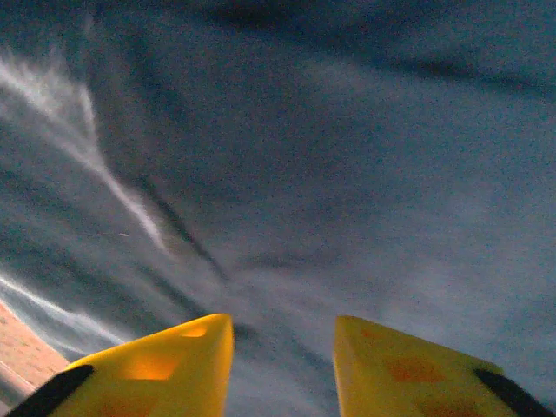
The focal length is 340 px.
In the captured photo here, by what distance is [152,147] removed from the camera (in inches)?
3.98

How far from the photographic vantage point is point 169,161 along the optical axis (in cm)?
10.3

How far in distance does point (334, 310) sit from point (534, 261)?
0.236 ft

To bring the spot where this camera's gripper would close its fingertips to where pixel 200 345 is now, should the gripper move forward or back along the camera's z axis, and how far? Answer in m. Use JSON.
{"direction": "back", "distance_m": 0.022}

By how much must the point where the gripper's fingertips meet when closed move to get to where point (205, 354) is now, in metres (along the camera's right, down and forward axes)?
(-0.016, -0.004, -0.024)

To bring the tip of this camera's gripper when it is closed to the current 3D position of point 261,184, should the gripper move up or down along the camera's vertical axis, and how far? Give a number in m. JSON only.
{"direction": "up", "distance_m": 0.042}

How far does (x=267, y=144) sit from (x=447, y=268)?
0.077 m

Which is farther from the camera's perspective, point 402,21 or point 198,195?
point 198,195

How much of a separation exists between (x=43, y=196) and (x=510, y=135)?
145 mm

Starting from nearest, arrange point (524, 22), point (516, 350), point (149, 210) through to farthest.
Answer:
point (524, 22) → point (149, 210) → point (516, 350)

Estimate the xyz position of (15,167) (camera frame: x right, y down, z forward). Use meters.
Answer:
(-0.083, -0.013, 0.106)

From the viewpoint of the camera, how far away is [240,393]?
0.156 metres

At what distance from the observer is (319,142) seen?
0.323 ft

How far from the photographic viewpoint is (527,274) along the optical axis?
0.119 meters

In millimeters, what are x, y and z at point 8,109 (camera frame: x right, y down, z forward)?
(-79, -29, 97)

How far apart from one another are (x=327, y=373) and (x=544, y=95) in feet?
0.420

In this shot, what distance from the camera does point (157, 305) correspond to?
0.433 ft

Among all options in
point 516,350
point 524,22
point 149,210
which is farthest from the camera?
point 516,350

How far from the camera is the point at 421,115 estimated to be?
0.308ft

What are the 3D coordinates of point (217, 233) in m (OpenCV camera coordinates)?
(-0.021, 0.009, 0.115)

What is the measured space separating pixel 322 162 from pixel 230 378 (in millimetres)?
109

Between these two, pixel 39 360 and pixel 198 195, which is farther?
pixel 39 360

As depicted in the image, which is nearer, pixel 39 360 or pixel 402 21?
pixel 402 21

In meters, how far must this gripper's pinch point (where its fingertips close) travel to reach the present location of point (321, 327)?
0.046

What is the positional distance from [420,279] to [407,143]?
52mm

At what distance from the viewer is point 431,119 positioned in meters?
0.094

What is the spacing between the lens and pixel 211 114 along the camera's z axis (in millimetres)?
96
